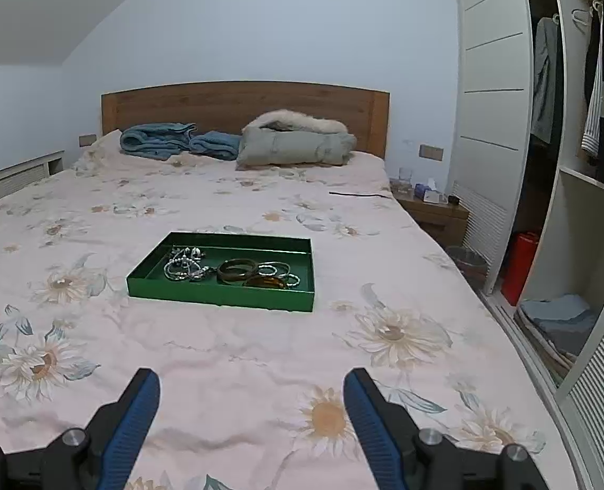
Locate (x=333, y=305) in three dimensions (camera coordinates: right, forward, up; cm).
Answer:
(5.0, 49.1, -9.1)

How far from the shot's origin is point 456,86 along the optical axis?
1739 millimetres

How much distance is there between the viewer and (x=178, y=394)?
30.5cm

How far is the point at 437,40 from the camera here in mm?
1634

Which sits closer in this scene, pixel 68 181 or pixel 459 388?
pixel 459 388

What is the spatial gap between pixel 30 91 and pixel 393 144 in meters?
2.439

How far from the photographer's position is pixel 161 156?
1.556 metres

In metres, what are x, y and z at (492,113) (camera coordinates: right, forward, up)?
(1.026, 1.399, 0.716)

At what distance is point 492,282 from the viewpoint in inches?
55.16

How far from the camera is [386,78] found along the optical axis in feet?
5.743

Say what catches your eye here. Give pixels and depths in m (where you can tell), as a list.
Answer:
- tray (219, 293): 0.467 m
- wooden headboard (246, 102): 1.799 m
- bed (203, 352): 0.372 m
- grey coat (293, 143): 1.443 m
- open wardrobe (583, 104)

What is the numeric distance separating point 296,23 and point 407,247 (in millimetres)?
1627

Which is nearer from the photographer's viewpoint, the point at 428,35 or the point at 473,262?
the point at 473,262

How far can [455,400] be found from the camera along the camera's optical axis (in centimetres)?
31.8

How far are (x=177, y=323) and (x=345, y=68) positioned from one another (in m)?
1.825

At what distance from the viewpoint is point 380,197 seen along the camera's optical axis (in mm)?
1235

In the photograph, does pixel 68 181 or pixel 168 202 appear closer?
pixel 168 202

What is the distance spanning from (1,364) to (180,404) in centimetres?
26.5
